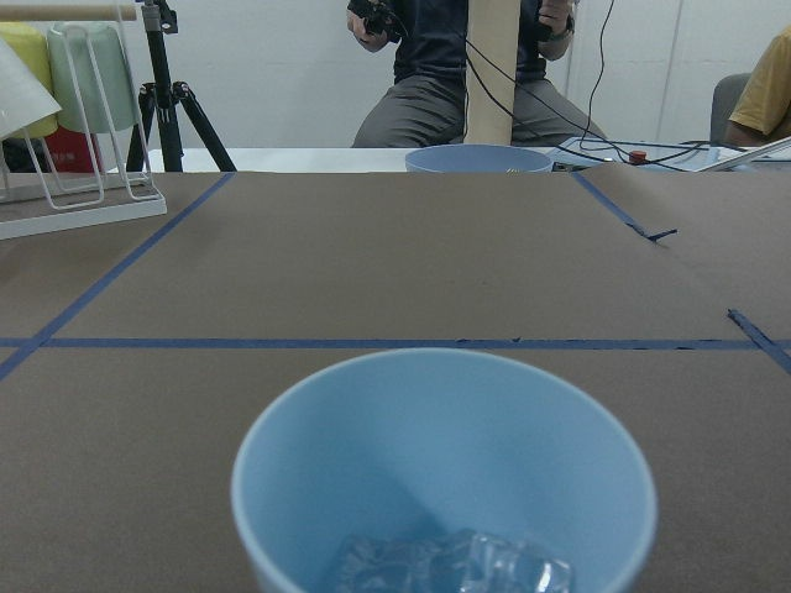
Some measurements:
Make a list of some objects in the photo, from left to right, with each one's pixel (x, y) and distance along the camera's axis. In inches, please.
- yellow cup: [29, 43], 18.7 in
- white wire dish rack: [93, 85], 19.9 in
- light green cup: [97, 52], 19.6 in
- black tripod: [161, 96], 30.9 in
- light blue bowl: [449, 158], 33.3 in
- gray chair: [729, 89], 68.0 in

